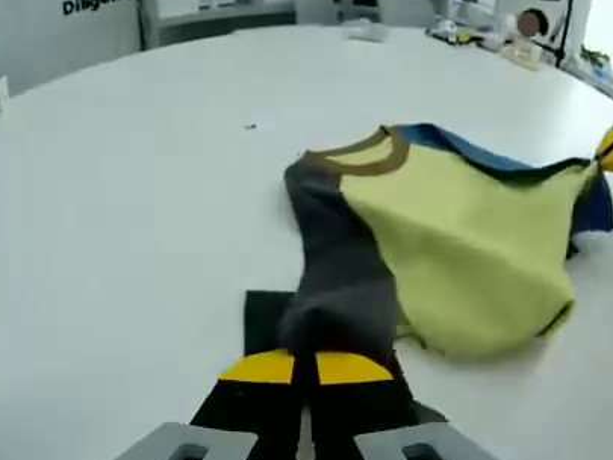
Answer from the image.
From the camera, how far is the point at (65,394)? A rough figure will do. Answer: 14 centimetres
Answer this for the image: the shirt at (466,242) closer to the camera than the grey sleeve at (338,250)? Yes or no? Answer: yes
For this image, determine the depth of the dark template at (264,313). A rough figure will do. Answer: 20 centimetres
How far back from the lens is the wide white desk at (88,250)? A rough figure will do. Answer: 23 centimetres
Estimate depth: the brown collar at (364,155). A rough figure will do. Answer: 33 centimetres
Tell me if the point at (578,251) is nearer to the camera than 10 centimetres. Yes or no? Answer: no
